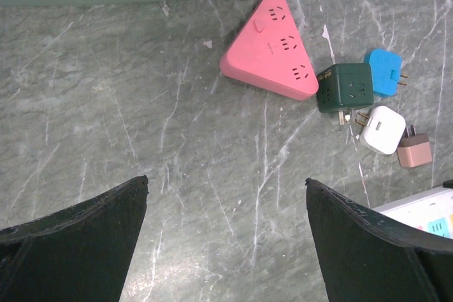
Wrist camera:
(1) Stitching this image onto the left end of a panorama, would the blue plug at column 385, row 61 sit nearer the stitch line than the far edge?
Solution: Yes
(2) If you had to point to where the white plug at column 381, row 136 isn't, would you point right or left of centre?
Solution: Left
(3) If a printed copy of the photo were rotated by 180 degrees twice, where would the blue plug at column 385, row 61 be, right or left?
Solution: Right
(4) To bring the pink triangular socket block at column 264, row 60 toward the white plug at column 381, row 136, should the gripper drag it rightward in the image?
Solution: Yes
